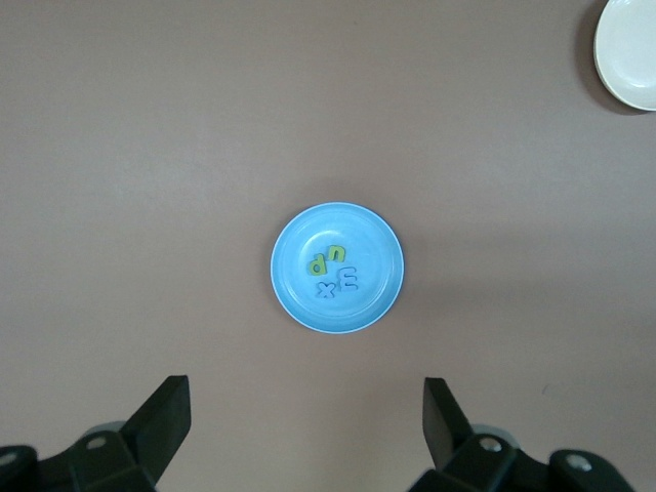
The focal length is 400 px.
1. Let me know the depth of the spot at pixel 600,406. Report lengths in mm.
667 millimetres.
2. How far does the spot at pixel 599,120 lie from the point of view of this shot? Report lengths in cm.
61.0 centimetres.
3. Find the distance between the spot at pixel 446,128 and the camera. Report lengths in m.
0.603 metres.
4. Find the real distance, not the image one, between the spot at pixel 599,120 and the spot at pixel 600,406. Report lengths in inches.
18.6 inches.
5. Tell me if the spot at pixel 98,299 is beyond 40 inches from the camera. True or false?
False.
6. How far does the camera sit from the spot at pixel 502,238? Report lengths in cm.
62.7 centimetres.
